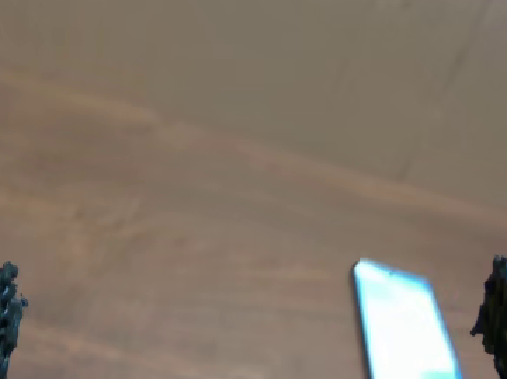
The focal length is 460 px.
<question>What is the phone at pixel column 412, row 358's position relative to the fingertips, in the tool frame?</question>
<answer>right by 14 cm / down by 24 cm / forward by 17 cm</answer>
